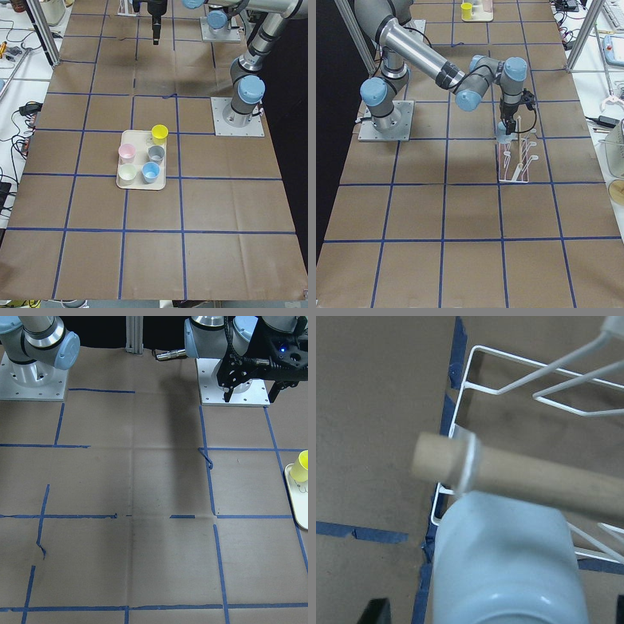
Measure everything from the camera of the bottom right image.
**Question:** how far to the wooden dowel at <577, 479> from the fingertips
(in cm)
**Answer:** 8.1 centimetres

